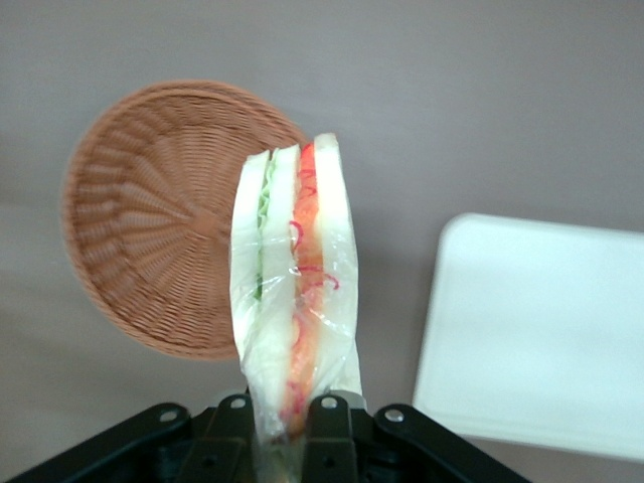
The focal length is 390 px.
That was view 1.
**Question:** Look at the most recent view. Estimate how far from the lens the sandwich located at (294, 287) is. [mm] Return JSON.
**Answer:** {"value_mm": 149}

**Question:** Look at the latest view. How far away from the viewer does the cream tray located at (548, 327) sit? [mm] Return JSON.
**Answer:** {"value_mm": 455}

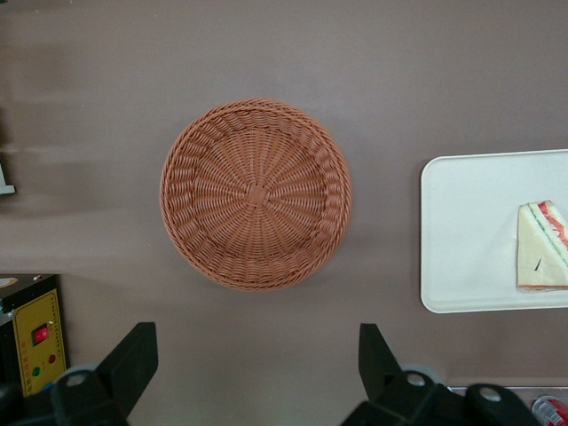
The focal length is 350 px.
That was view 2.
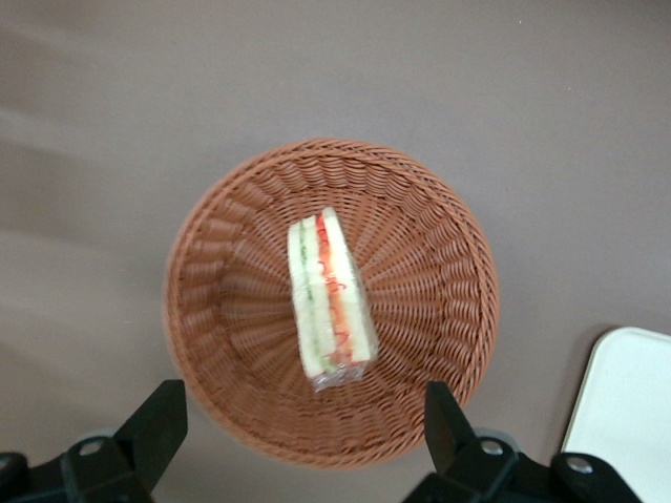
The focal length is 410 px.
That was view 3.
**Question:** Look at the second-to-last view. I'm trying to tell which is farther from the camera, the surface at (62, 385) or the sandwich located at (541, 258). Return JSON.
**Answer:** {"value": "sandwich located at (541, 258)"}

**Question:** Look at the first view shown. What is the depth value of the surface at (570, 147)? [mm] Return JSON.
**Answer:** {"value_mm": 422}

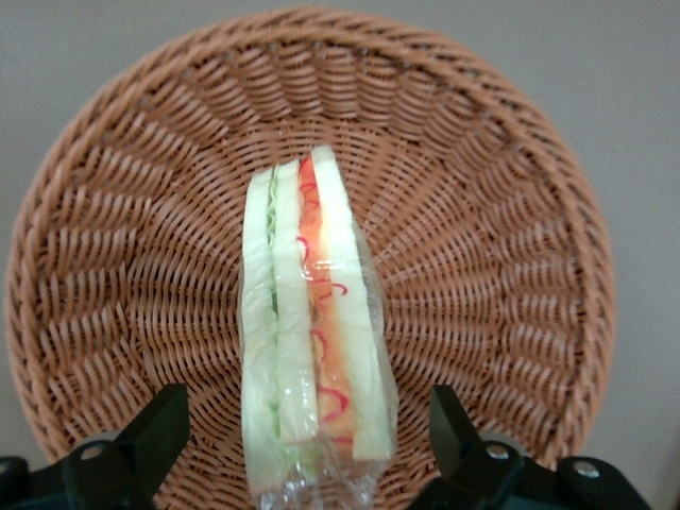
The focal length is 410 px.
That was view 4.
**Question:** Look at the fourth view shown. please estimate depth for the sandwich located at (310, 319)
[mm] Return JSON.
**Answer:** {"value_mm": 144}

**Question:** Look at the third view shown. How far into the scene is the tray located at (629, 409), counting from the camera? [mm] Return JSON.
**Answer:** {"value_mm": 409}

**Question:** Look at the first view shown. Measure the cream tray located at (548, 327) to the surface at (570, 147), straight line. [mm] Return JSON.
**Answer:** {"value_mm": 206}

